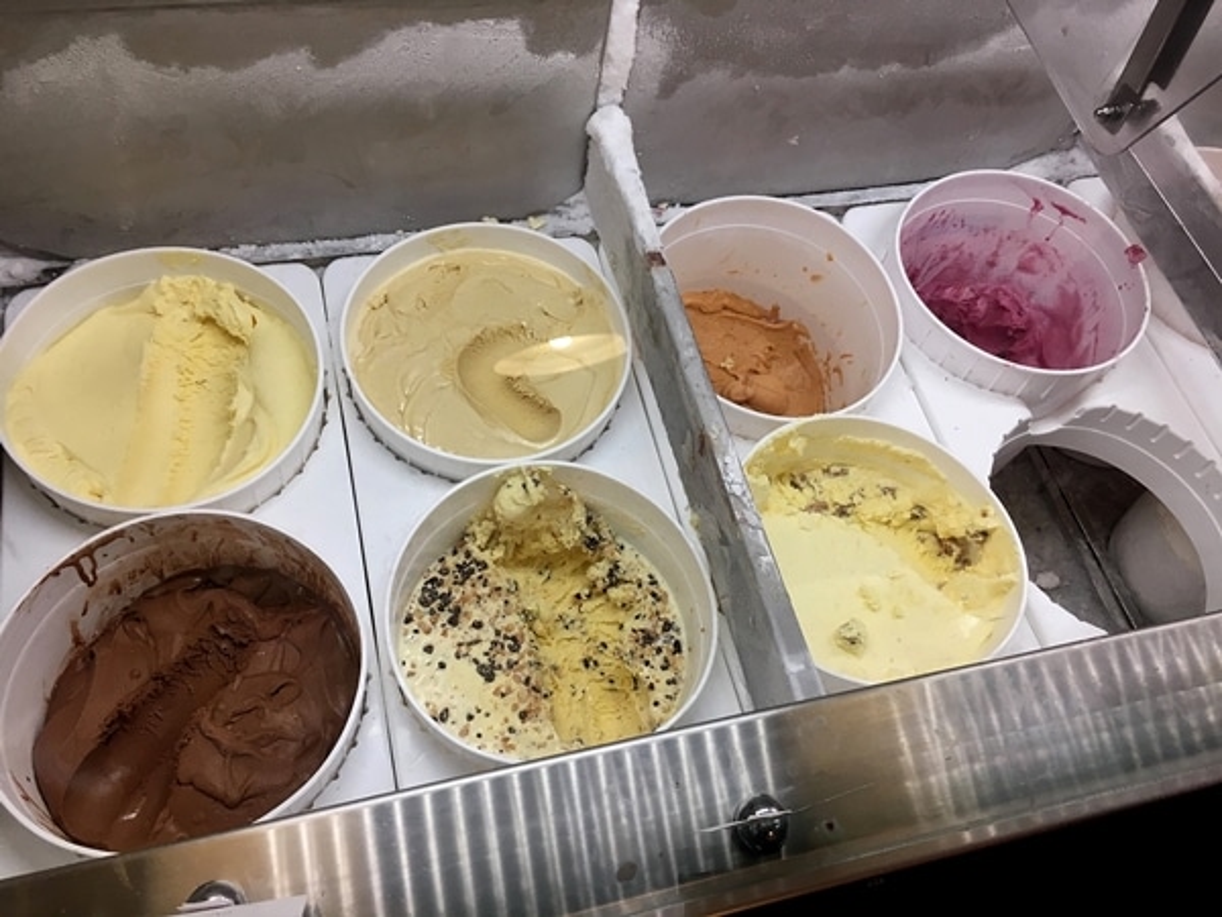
The range from the camera to the ice cream tub at column 548, row 614 is 1.28 meters.
The Euclidean distance from the ice cream tub at column 548, row 614 to the spot at column 212, row 414 measures 0.29 meters.
As far as I can tell, the spot at column 766, row 329 is 1.52 meters from the camera.
From the viewpoint of this photo, the spot at column 675, row 162 is 1.44 meters away.
The spot at column 375, row 300 is at a depth of 1.36 meters.
